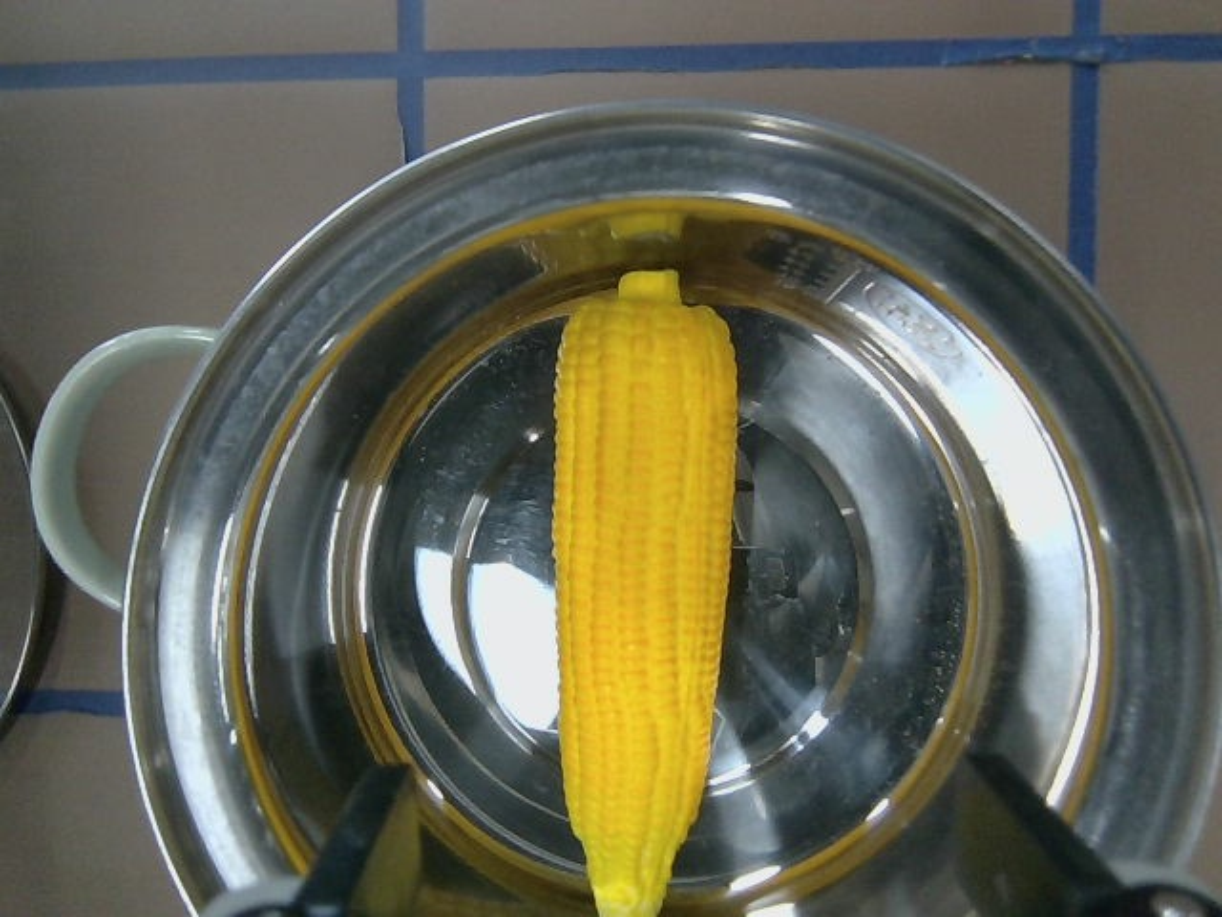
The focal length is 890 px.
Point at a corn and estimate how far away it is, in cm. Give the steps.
Position in the image: (646, 377)
Edges: (559, 592), (725, 595)
Size in pixels = sqrt((725 - 559)**2 + (595 - 592)**2) = 166 px
Real size ~ 4.4 cm
Depth = focal length * real size / size in pixels = 890 * 4.4 / 166 = 23.6 cm
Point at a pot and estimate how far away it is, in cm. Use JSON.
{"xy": [978, 562], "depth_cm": 24.1}
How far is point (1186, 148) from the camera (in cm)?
30.9
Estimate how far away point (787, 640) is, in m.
0.287
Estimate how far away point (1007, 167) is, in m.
0.312
